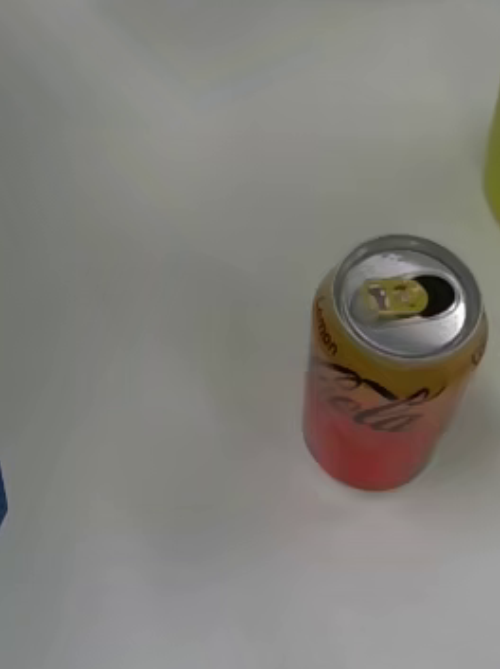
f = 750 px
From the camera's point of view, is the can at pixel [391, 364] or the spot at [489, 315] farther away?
The spot at [489, 315]
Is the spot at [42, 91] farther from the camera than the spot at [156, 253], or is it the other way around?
The spot at [42, 91]
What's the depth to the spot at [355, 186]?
About 46.0 cm
